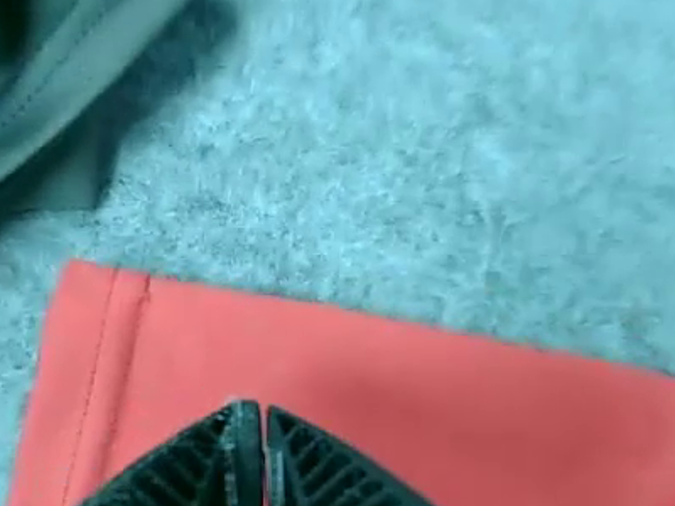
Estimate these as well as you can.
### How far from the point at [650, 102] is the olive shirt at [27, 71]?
6.2 inches.

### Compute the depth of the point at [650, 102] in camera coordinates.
8.4 inches.

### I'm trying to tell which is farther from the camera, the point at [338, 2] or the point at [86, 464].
The point at [338, 2].

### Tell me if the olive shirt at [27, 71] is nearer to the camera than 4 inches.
No.

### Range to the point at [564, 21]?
8.4 inches.

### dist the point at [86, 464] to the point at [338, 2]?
5.1 inches.

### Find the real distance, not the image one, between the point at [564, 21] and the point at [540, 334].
3.3 inches.

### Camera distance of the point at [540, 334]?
7.6 inches.

